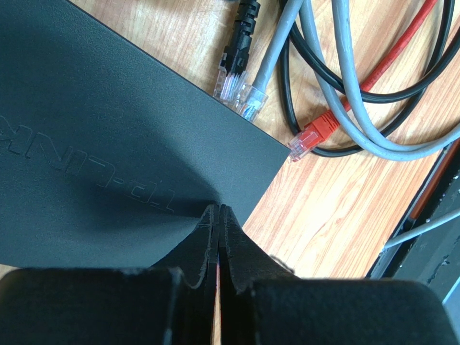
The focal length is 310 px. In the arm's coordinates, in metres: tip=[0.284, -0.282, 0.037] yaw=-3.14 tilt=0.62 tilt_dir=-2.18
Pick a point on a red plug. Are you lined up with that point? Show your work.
Red plug: at (314, 134)
Going straight down, the gripper lands at: (215, 210)
Error right in the picture ≈ 0.065 m
Error up in the picture ≈ 0.030 m
Picture right, in the arm's axes = (cos(yaw), sin(yaw)) = (cos(-3.14), sin(-3.14)) = (-1.000, -0.002)
Picture up, in the arm's axes = (-sin(yaw), cos(yaw)) = (0.002, -1.000)
Move = error right * picture right + error up * picture up = 0.065 * (-1.000, -0.002) + 0.030 * (0.002, -1.000) = (-0.065, -0.030) m
Target = tip + move = (0.284, -0.282) + (-0.065, -0.030) = (0.219, -0.312) m
Distance to move = sqrt((-0.065)^2 + (-0.030)^2) = 0.072 m
Lined up (within 0.02 m)? 0.072 >= 0.02, so no
